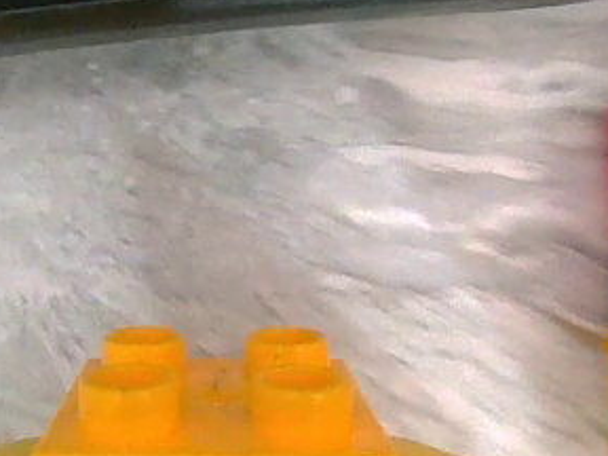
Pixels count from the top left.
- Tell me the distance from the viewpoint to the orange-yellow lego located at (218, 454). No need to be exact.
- 3 in.
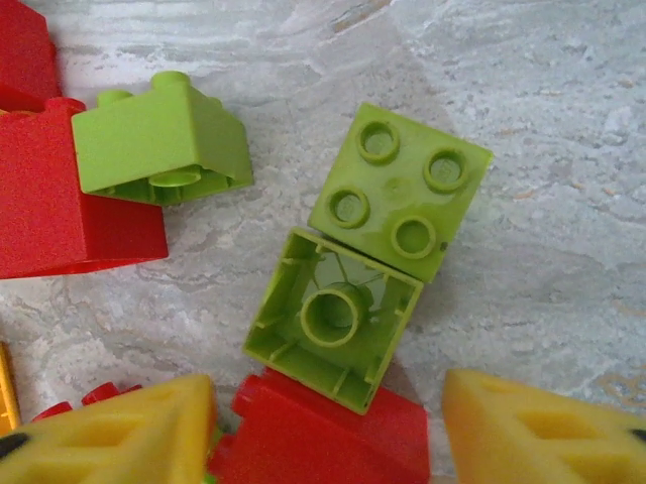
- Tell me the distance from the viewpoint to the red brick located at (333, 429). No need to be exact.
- 3 in.
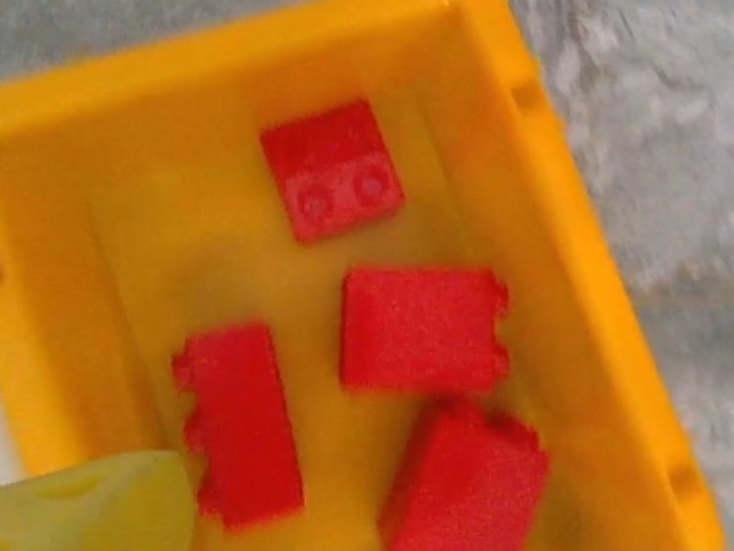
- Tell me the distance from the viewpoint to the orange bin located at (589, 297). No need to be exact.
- 7 in.
